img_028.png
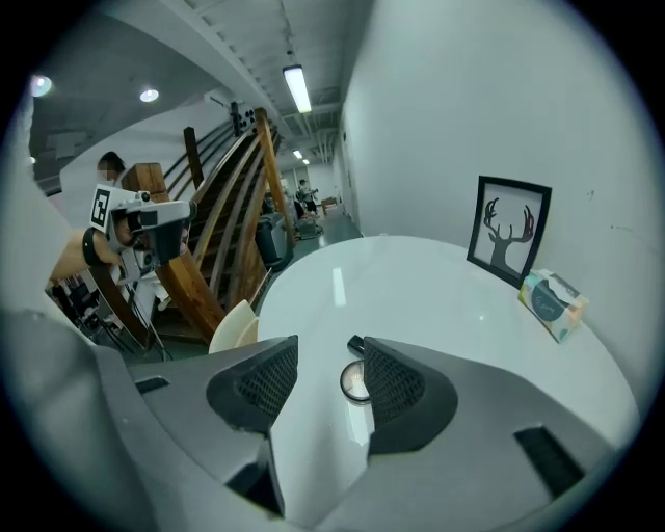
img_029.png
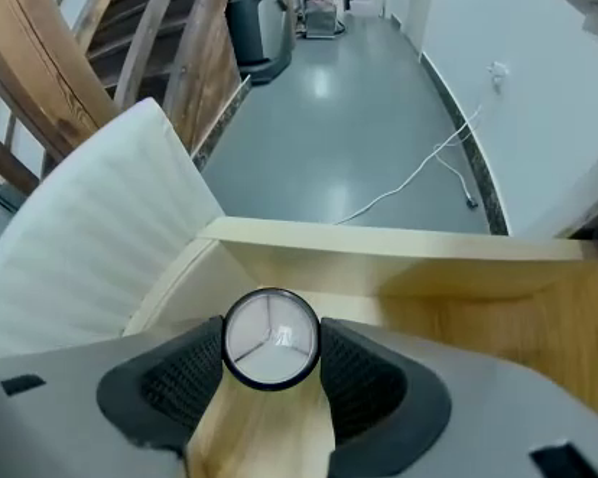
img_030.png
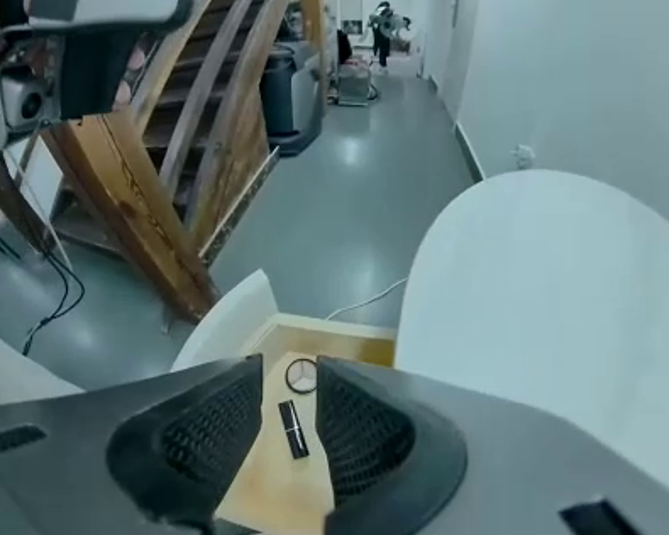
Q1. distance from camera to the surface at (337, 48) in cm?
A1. It's about 207.3 centimeters away.

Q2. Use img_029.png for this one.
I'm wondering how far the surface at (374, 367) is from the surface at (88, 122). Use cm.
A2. Just about 57.6 centimeters.

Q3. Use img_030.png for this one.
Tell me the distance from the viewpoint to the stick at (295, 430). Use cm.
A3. 30.1 centimeters, roughly.

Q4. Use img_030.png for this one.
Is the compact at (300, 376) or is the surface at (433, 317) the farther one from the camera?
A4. The compact at (300, 376) is farther.

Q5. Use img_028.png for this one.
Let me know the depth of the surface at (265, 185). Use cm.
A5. Looks like 204.5 centimeters.

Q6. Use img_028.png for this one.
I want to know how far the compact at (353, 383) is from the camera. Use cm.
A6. It's 15.7 centimeters away.

